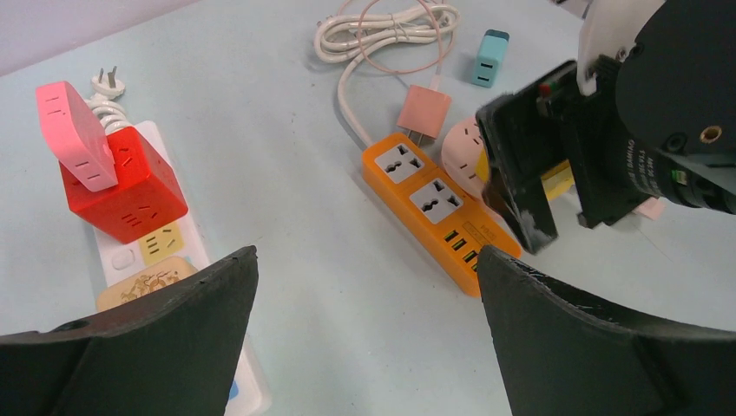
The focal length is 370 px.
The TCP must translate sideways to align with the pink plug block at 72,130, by 6.9 in left.
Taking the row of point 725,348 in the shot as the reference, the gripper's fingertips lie above it.
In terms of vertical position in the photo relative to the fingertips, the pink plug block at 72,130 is further up.
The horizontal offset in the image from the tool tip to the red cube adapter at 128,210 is 7.2 in left.
